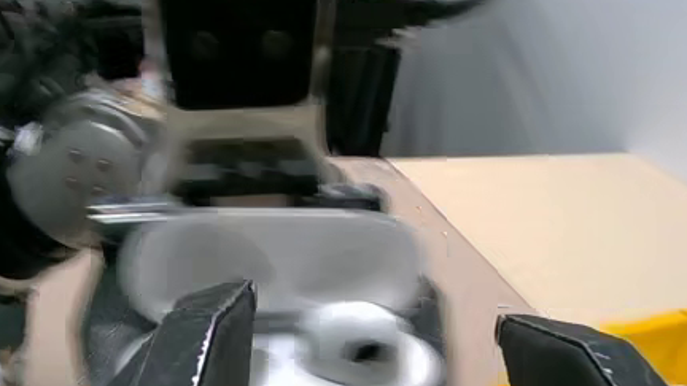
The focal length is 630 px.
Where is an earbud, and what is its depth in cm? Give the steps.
Position in the image: (350, 337)
Edge pixels: (302, 344), (399, 344)
Size in the image = 399 - 302 = 97 px
Actual size ~ 1.7 cm
Distance = focal length * actual size / size in the image = 630 * 1.7 / 97 = 11.0 cm
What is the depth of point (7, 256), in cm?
27.7
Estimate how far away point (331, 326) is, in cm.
10.7
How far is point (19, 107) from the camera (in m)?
0.256
